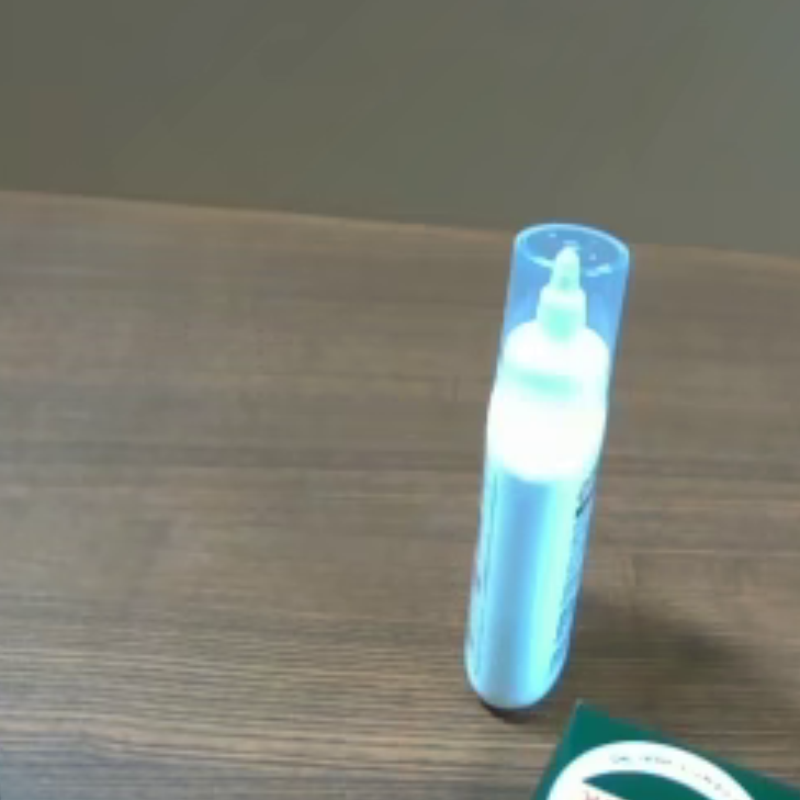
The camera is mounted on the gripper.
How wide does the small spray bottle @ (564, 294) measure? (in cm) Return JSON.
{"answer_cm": 2.9}

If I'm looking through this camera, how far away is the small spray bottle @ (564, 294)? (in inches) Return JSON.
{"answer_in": 10.7}

